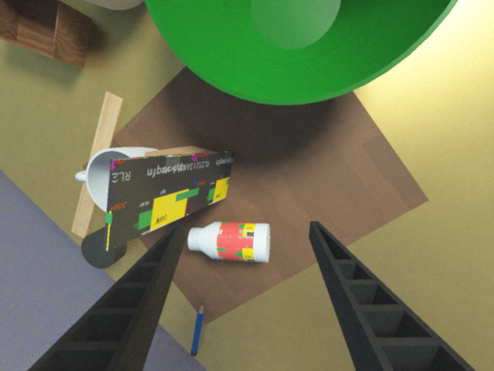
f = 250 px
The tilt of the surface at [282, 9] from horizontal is 0 deg.
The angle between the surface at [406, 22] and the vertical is 27 deg.
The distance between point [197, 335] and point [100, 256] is 18.7 centimetres.
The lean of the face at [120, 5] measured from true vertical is 12 deg.
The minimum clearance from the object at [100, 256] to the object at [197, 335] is 14.2 centimetres.
